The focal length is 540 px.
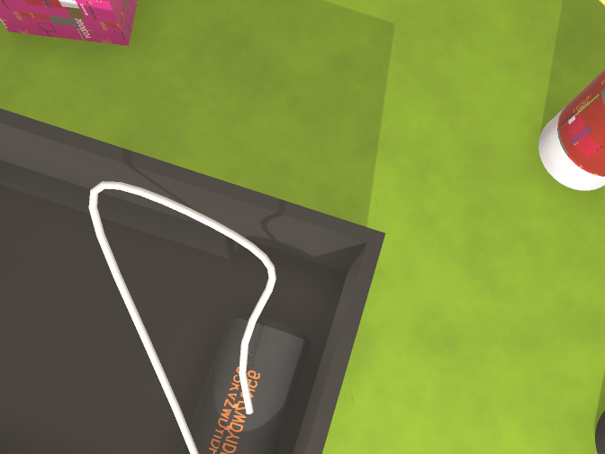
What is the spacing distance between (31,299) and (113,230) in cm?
9.2

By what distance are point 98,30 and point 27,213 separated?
19.2 centimetres

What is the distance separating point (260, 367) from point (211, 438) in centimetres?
6.1

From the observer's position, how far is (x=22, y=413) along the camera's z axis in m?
0.461

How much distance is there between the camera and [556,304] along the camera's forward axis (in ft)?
1.670

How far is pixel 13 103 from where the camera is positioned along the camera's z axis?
540 millimetres

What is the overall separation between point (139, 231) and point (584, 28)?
536mm

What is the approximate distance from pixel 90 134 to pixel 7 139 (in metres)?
0.100

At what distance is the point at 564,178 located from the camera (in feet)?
1.754

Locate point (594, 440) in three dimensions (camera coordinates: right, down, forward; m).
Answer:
(0.266, 0.195, 0.476)

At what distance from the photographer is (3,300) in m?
0.485

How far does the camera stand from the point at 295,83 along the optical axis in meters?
0.561

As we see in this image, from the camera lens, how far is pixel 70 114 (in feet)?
1.771

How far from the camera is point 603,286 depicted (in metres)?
0.516

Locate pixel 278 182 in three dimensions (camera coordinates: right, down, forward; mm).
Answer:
(-23, -44, 530)

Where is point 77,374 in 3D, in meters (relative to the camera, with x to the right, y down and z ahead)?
(-0.193, 0.127, 0.471)

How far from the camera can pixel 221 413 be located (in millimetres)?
402
